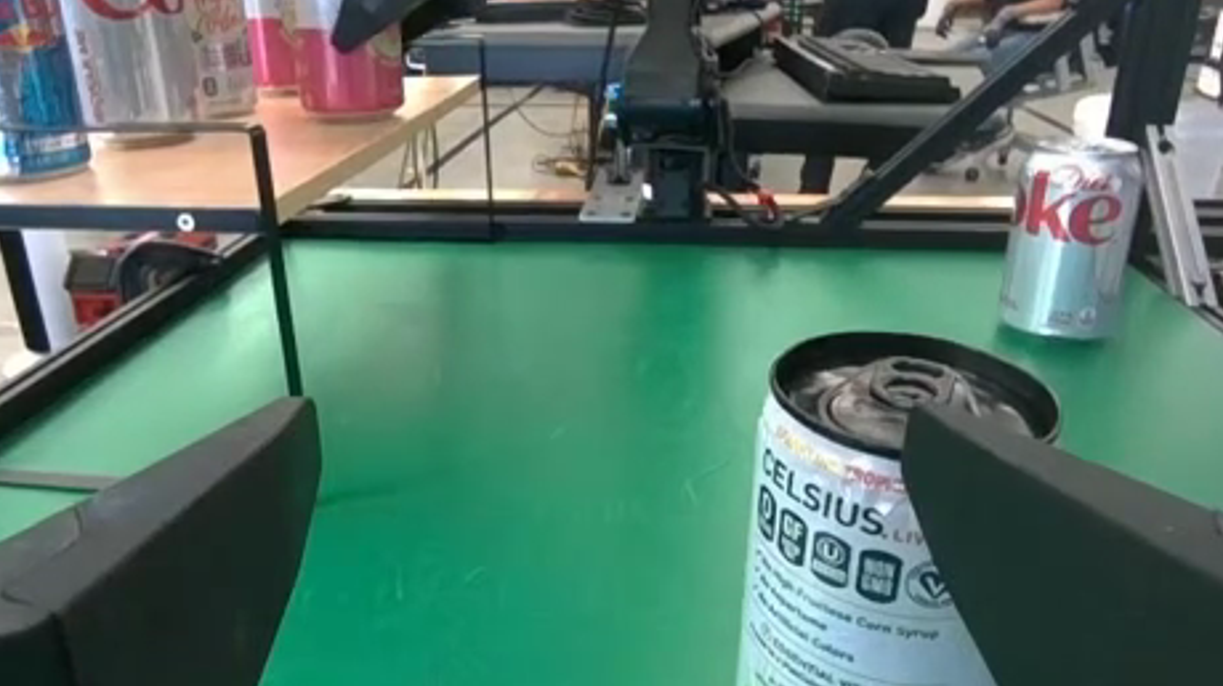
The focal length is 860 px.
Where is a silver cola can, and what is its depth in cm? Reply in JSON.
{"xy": [1080, 174], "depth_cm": 51.4}
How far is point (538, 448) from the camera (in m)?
0.45
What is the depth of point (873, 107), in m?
0.99
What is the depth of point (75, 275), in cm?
225.0
